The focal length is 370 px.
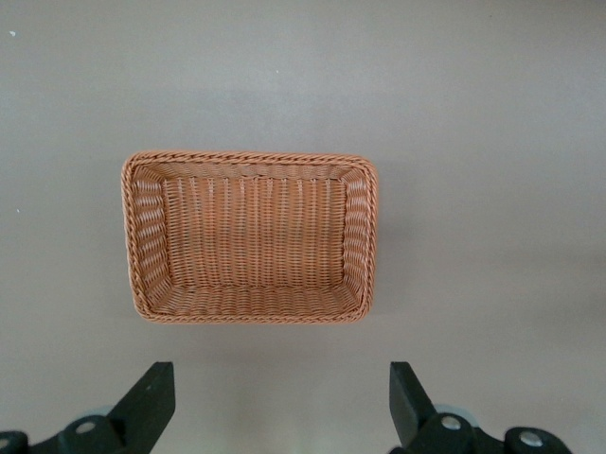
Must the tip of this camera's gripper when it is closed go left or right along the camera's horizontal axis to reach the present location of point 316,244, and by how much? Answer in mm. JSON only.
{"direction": "right", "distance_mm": 27}

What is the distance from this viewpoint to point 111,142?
52.8 cm

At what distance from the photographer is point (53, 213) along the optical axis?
54.5 centimetres

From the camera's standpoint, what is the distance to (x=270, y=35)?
509mm

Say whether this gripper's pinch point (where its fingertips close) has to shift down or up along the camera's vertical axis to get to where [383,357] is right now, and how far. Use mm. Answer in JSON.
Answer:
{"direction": "down", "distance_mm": 153}

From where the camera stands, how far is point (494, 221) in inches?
22.99

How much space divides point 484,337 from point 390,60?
0.478 m

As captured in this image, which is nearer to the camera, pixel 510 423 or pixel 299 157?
pixel 299 157

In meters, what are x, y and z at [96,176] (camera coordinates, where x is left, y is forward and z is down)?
(0.309, 0.537, -0.081)

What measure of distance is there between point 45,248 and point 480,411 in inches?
30.72

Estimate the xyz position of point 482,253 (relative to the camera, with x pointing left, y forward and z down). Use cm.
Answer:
(-28.7, 59.4, 3.7)

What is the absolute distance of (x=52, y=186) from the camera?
53.7cm

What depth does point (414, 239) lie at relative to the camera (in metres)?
0.583

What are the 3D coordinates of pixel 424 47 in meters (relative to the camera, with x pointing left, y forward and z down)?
(-0.170, 0.523, -0.263)

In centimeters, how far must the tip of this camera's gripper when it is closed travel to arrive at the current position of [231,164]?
37.5

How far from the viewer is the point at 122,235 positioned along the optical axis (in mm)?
558

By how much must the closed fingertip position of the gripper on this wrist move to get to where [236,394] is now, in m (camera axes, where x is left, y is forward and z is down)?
(0.109, 0.461, 0.218)

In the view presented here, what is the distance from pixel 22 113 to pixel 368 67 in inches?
19.51

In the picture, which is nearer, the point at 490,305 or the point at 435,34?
the point at 435,34

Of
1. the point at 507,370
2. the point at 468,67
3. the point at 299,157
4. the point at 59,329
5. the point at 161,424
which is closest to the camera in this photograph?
the point at 161,424

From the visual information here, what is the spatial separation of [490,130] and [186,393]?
25.58 inches

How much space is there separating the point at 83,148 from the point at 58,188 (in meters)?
0.074

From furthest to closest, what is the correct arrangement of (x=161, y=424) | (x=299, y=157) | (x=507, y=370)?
1. (x=507, y=370)
2. (x=299, y=157)
3. (x=161, y=424)

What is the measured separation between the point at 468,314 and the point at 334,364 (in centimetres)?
24.1

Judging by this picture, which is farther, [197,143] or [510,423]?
[510,423]

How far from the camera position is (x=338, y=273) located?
0.586 metres

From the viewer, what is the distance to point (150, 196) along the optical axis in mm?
523
